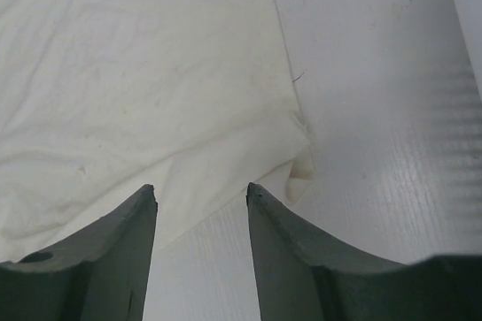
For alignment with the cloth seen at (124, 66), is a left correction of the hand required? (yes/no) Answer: Yes
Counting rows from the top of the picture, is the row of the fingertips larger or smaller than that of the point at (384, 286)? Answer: Smaller.
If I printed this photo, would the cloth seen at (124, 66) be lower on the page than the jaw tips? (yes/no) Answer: No.
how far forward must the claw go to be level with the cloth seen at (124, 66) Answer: 0.203 meters forward.
